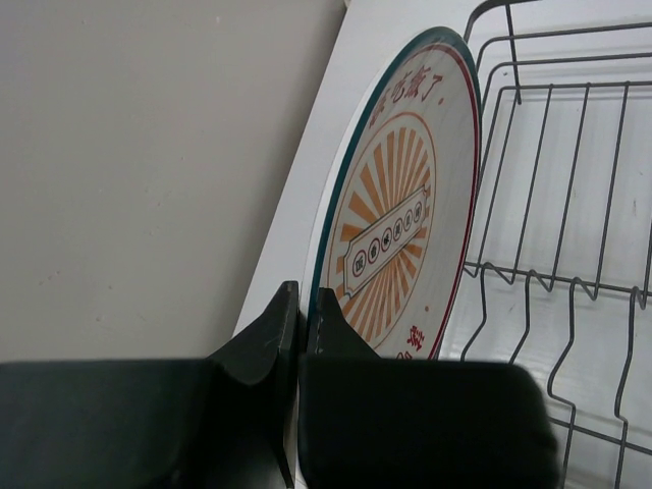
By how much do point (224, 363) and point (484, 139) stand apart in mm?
415

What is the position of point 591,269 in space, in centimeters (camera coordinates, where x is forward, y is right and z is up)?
(33.7, 22.6, -1.8)

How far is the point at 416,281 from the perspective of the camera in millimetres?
239

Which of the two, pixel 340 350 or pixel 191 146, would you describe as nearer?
pixel 340 350

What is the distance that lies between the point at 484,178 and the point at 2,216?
413mm

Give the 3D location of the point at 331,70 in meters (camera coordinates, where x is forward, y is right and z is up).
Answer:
(0.552, 0.008, 0.246)

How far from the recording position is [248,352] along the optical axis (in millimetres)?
82

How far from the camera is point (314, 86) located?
567 mm

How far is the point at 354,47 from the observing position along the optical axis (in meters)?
0.550

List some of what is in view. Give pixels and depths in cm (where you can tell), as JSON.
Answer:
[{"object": "dark wire dish rack", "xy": [600, 193]}, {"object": "orange sunburst", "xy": [408, 205], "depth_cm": 20.4}]

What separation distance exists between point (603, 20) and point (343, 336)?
1.615 feet

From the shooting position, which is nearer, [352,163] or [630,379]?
[352,163]

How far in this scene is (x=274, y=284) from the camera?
18.60 inches

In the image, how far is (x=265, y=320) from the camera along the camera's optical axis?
0.340 ft

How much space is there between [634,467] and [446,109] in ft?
0.947

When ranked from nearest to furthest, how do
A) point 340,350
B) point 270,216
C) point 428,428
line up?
1. point 428,428
2. point 340,350
3. point 270,216

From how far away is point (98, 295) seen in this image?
35.4 centimetres

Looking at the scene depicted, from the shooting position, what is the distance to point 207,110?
0.428m
